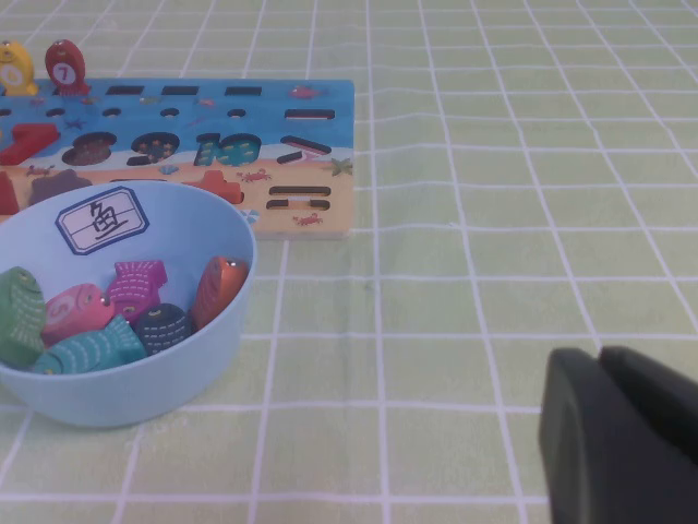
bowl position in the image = (142, 388)
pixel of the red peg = (65, 67)
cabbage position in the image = cabbage not found
